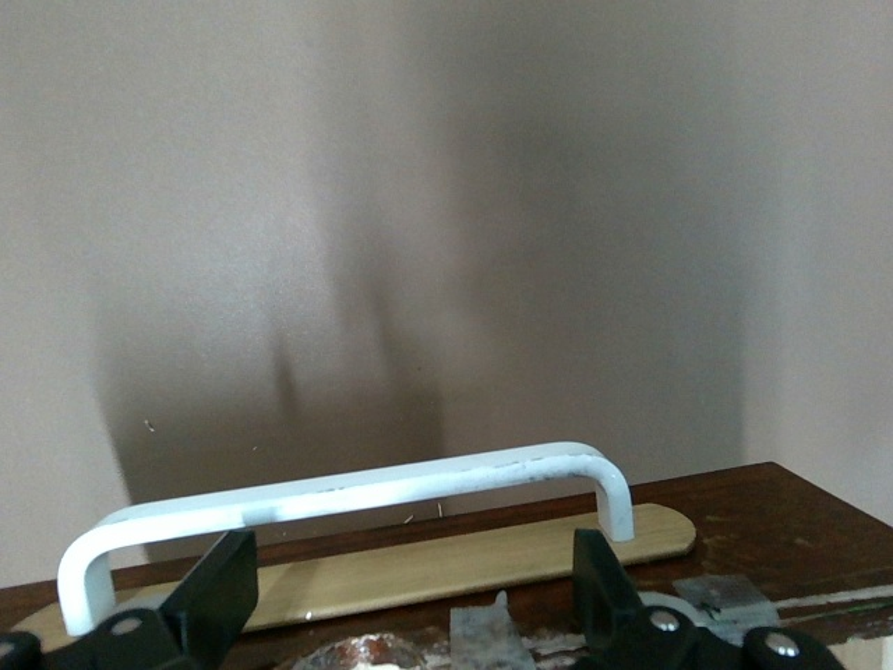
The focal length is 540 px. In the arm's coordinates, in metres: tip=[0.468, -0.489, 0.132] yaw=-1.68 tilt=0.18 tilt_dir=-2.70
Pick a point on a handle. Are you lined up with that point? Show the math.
Handle: at (348, 490)
Where the gripper would land: (408, 393)
Offset right in the image ≈ -0.019 m
Offset up in the image ≈ 0.020 m (measured parallel to the ground, though from here the point appears below the landing spot)
Image right, in the arm's axes = (cos(yaw), sin(yaw)) = (cos(-1.68), sin(-1.68)) = (-0.109, -0.994)
Image up, in the arm's axes = (-sin(yaw), cos(yaw)) = (0.994, -0.109)
Move = offset right × image right + offset up × image up = -0.019 × (-0.109, -0.994) + 0.020 × (0.994, -0.109) = (0.022, 0.017) m
Target = tip + move = (0.468, -0.489) + (0.022, 0.017) = (0.490, -0.472) m
Length of the move = √(0.022² + 0.017²) = 0.028 m
Lined up (within 0.02 m)? 0.028 ≥ 0.02, so no
